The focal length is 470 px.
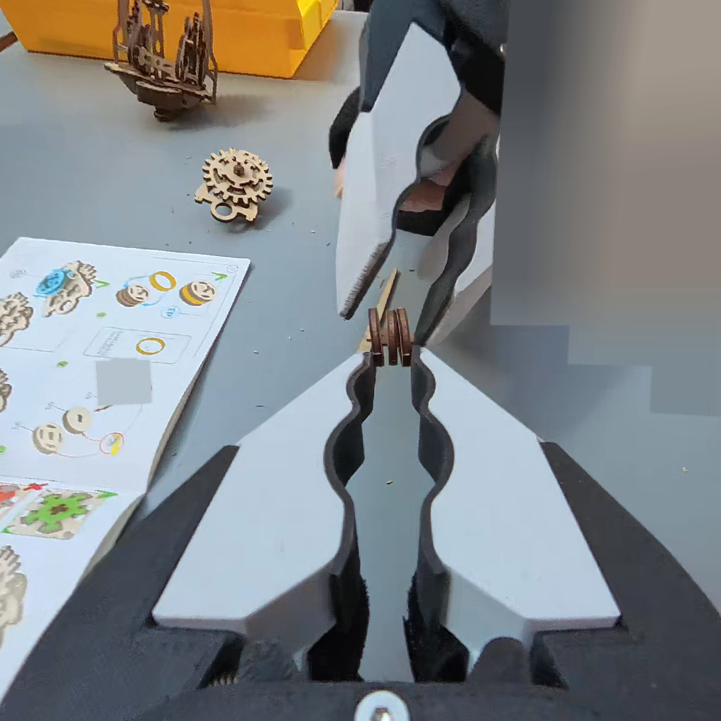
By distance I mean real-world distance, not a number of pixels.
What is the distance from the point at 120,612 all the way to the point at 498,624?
5.3 centimetres

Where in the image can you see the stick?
(387, 289)

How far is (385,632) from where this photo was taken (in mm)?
160

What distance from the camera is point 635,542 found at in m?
0.069

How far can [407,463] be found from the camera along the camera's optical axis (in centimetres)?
20.4

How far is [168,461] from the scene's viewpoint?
207 mm

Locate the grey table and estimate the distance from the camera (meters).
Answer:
(82, 154), 0.379 meters

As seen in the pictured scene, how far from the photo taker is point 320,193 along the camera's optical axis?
1.140 ft

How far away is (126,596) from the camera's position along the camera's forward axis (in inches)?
2.65

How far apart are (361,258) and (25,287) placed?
22.6 cm

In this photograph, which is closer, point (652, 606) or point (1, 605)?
point (652, 606)

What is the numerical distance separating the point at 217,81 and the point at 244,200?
0.230m

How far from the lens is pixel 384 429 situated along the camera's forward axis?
0.216 meters

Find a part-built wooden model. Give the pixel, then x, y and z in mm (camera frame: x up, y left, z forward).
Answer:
(160,52), at (232, 150, 388)

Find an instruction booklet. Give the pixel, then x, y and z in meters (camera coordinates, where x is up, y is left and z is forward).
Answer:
(22, 382), at (-0.012, 0.158, 0.233)

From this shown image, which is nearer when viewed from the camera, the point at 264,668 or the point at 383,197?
the point at 264,668

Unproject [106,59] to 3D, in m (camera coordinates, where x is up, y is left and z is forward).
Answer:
(0.287, 0.242, 0.497)

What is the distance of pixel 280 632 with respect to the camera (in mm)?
65

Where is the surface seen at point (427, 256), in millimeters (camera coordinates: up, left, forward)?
(46, -31, 215)

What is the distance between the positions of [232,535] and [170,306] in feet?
0.715
